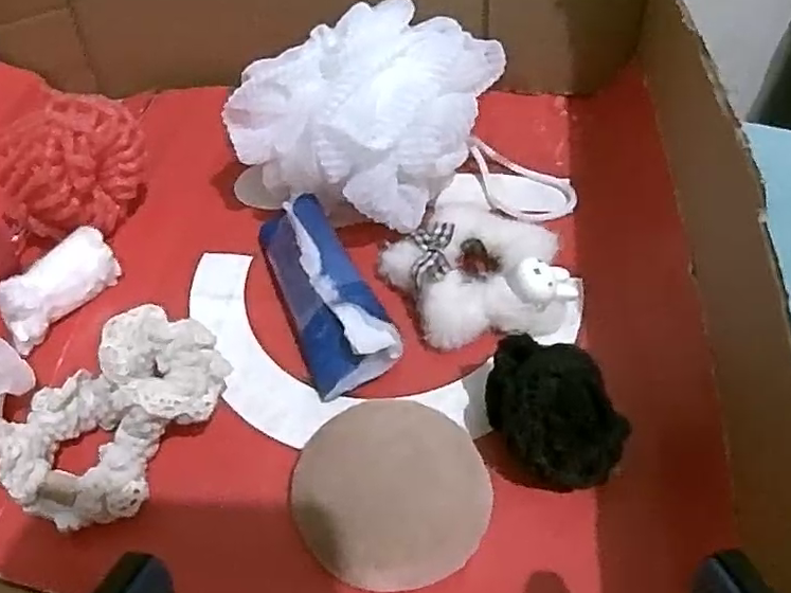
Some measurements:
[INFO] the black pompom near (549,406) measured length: 4.5 cm
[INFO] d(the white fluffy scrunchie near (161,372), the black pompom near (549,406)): 10.6 cm
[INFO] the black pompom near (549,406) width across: 2.9 cm
